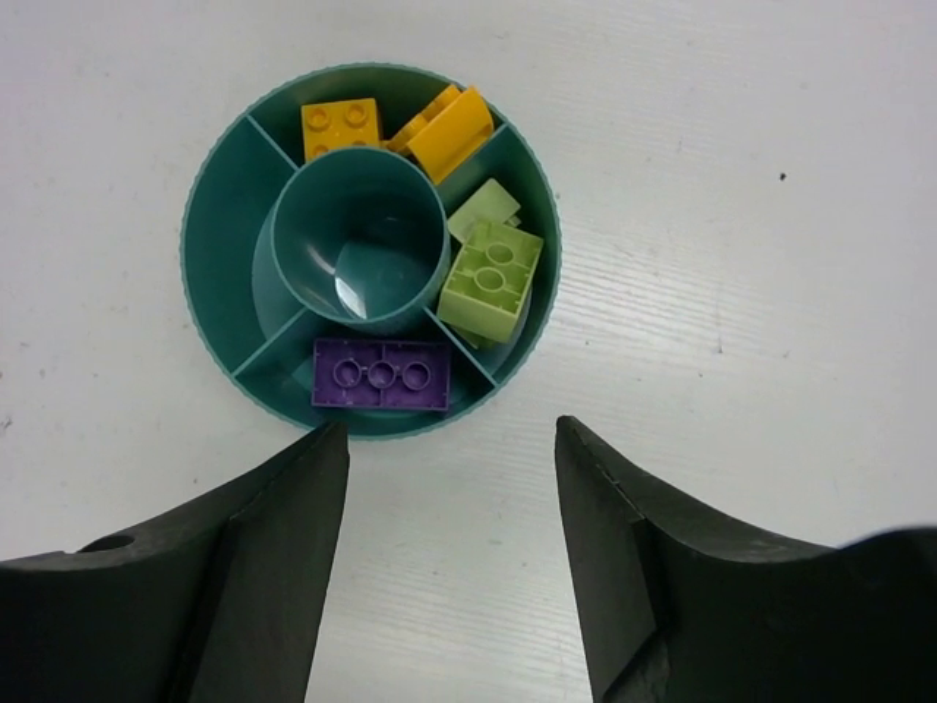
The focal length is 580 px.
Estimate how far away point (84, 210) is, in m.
0.318
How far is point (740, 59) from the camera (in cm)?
32.5
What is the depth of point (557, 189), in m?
0.321
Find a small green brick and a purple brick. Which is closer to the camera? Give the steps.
Small green brick: at (486, 289), depth ≈ 23.1 cm
Purple brick: at (356, 372), depth ≈ 26.8 cm
Compare the depths: 23.1 < 26.8
Closer to the camera: small green brick
